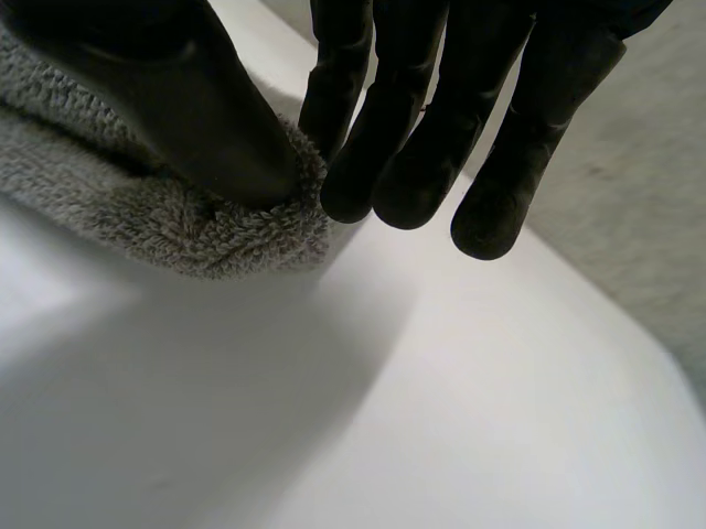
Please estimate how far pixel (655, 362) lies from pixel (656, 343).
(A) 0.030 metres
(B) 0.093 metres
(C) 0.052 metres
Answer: B
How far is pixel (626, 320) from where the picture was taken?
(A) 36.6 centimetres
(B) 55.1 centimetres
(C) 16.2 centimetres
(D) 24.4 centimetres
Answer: B
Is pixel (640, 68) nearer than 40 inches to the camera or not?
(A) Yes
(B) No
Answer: A
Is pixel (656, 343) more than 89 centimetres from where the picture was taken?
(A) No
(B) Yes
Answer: A
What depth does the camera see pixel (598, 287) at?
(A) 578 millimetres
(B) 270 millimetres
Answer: A
